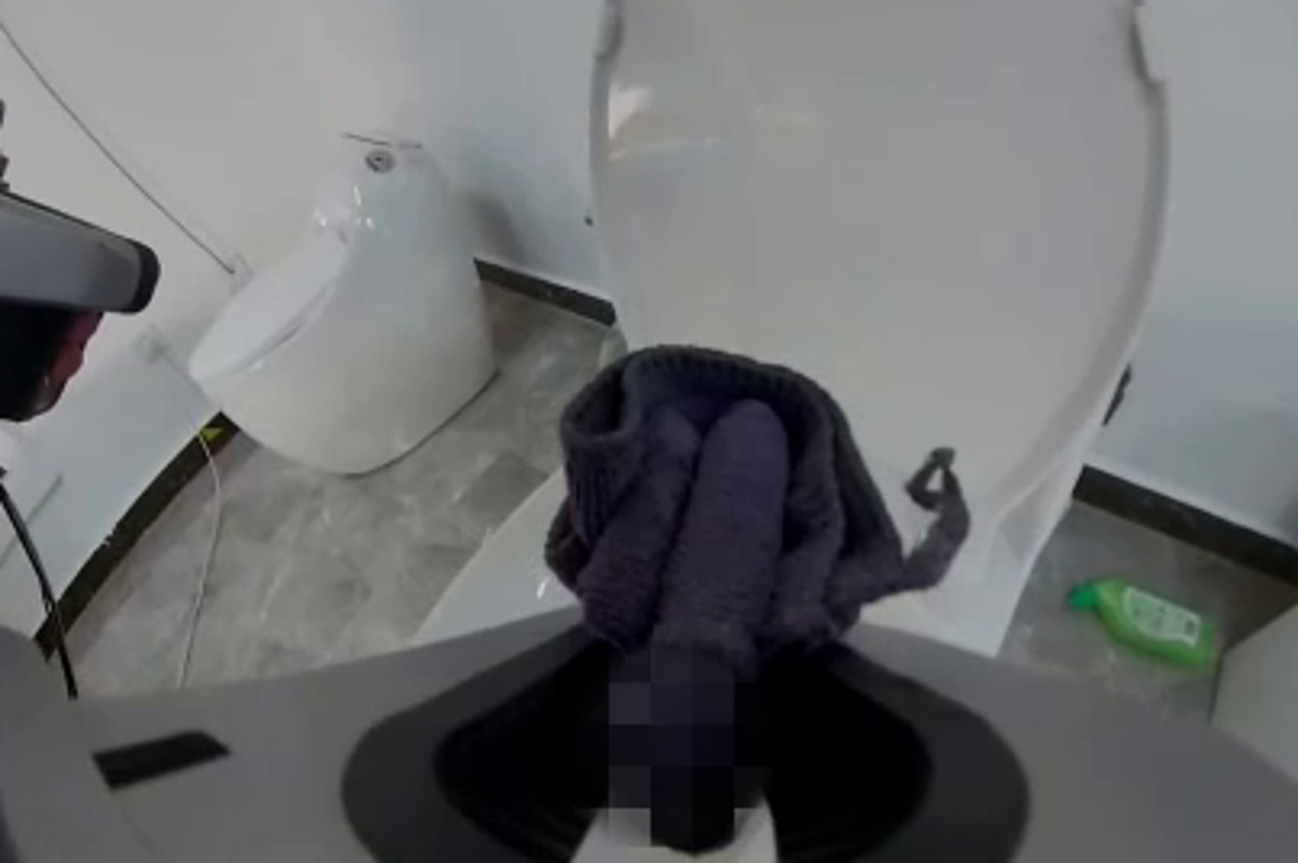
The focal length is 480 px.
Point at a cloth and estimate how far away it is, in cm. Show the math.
Pixel: (726, 536)
Edge pixels: (564, 452), (809, 651)
Span in the image = √((809 − 564)² + (651 − 452)²) = 316 px
Real span ≈ 5.9 cm
Depth = focal length × real span ÷ span in the image = 480 × 5.9 ÷ 316 = 9.0 cm
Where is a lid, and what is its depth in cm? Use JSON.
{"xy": [884, 117], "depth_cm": 22.4}
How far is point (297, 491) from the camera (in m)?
1.036
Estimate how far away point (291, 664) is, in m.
0.723
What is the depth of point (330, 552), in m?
0.897
